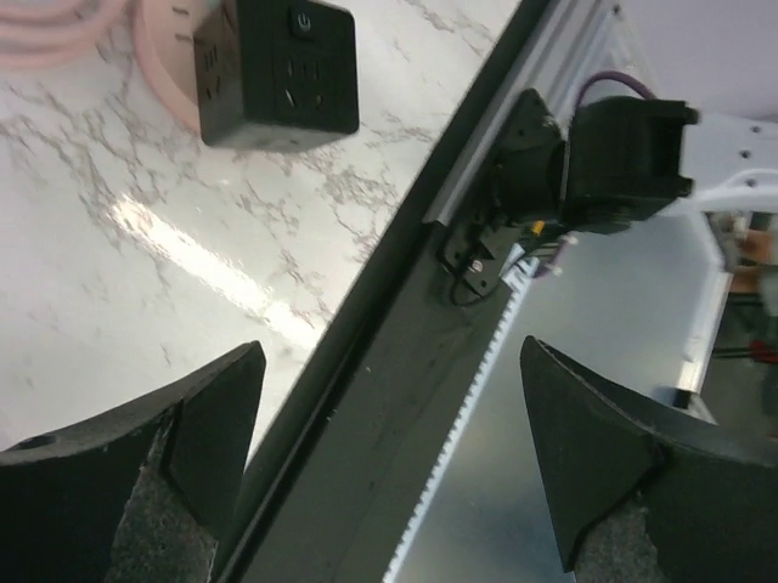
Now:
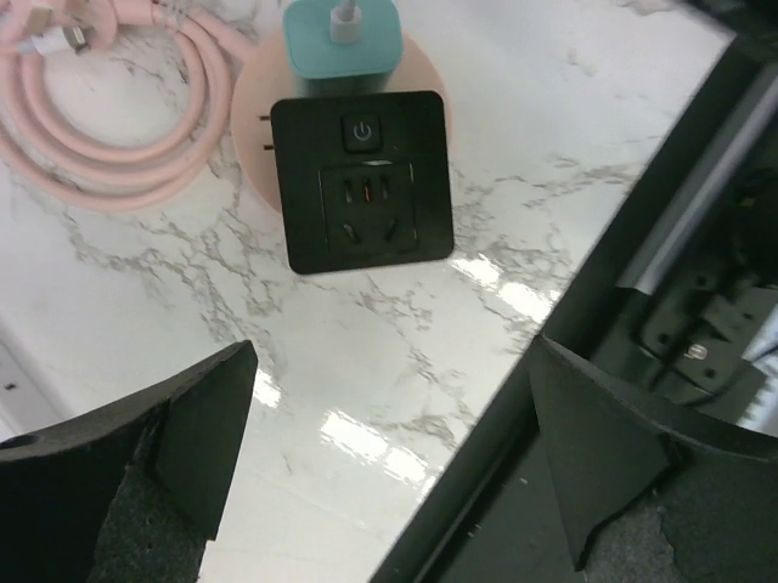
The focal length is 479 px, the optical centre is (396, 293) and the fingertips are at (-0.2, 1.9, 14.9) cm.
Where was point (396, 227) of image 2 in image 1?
[322, 103]
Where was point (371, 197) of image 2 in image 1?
[305, 75]
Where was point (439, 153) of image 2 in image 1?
[351, 58]
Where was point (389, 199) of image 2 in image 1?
[318, 80]
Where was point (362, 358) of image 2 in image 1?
[241, 255]
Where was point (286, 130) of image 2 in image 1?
[247, 0]
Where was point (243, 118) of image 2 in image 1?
[160, 4]
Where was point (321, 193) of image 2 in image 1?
[271, 60]
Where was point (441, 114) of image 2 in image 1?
[353, 31]
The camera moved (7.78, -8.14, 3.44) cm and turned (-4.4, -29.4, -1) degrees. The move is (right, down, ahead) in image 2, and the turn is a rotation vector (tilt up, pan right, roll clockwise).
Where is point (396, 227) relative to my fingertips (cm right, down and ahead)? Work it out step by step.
Match in image 1: (322, 103)
Lens distortion: small
Corrected for the turn = (322, 103) rotated by (4.4, 29.4, 1) degrees = (582, 46)
Parallax in x = 582 − 396 = 186 px
Pixels from centre = 582 − 396 = 186 px
Depth = (focal length × move right − pixels from centre × move ahead) ÷ parallax = (479 × 7.78 − 186 × 3.44) ÷ 186 = (3726.62 − 639.84) ÷ 186 = 3086.78 ÷ 186 = 16.6 cm
Right of the camera = (x − centre x) × depth ÷ focal length = (396 − 396) × 16.6 ÷ 479 = 0.0 cm
Down from the camera = (y − centre y) × depth ÷ focal length = (227 − 293) × 16.6 ÷ 479 = -2.3 cm
Offset = (right, down, depth) − fingertips = (0.0, -2.3, 16.6) − (-0.2, 1.9, 14.9) = (0.2, -4.2, 1.7) cm
If I closed now, would that point be between the fingertips? no
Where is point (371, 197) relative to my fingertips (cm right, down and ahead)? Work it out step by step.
Match in image 1: (305, 75)
Lens distortion: small
Corrected for the turn = (305, 75) rotated by (4.4, 29.4, 1) degrees = (564, 19)
Parallax in x = 564 − 371 = 193 px
Pixels from centre = 564 − 396 = 168 px
Depth = (focal length × move right − pixels from centre × move ahead) ÷ parallax = (479 × 7.78 − 168 × 3.44) ÷ 193 = (3726.62 − 577.92) ÷ 193 = 3148.7 ÷ 193 = 16.3 cm
Right of the camera = (x − centre x) × depth ÷ focal length = (371 − 396) × 16.3 ÷ 479 = -0.9 cm
Down from the camera = (y − centre y) × depth ÷ focal length = (197 − 293) × 16.3 ÷ 479 = -3.3 cm
Offset = (right, down, depth) − fingertips = (-0.9, -3.3, 16.3) − (-0.2, 1.9, 14.9) = (-0.7, -5.2, 1.4) cm
If I closed now, would that point be between the fingertips? no
